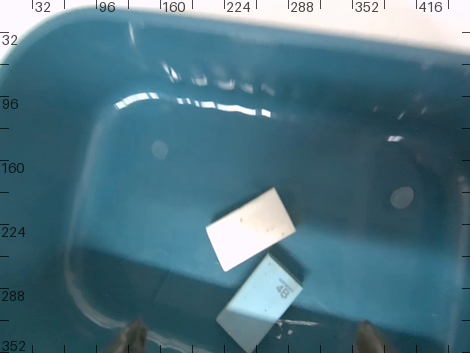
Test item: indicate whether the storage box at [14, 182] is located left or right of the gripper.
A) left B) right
A
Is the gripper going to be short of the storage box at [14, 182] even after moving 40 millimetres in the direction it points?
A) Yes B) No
A
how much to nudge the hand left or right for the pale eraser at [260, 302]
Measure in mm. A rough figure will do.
7 millimetres to the right.
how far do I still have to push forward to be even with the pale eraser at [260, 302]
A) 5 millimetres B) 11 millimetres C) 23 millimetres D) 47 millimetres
D
